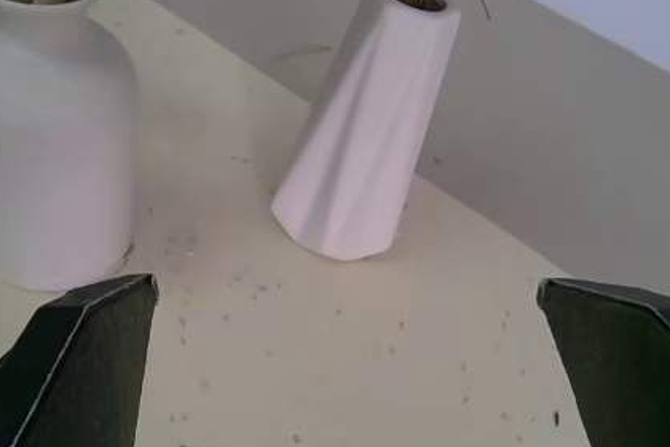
Edge to edge, the tall vase @ x=342, y=197 spans six centimetres.
